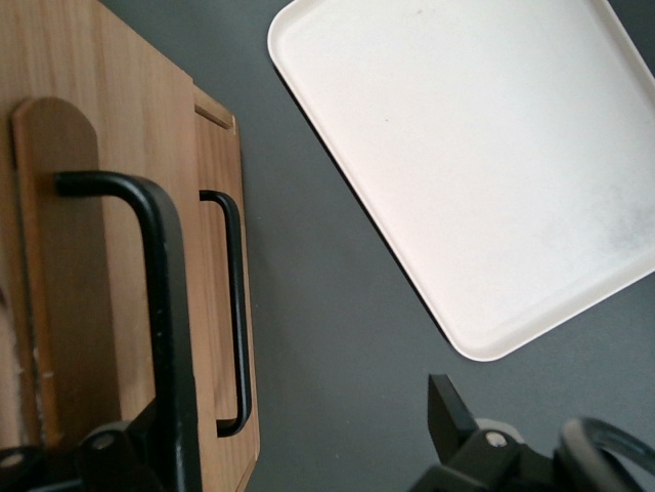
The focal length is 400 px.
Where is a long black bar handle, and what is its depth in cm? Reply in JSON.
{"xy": [176, 420], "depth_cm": 12.0}
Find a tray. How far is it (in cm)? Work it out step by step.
Location: (487, 125)
Opposite edges: (363, 202), (630, 42)
Size in pixels = sqrt((630 - 363)^2 + (202 - 42)^2) = 311 px
Physical size ≈ 27.0 cm
Depth = focal length * physical size / size in pixels = 400 * 27.0 / 311 = 34.7 cm
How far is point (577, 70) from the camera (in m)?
0.349
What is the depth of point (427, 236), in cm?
37.3
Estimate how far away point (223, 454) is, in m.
0.304
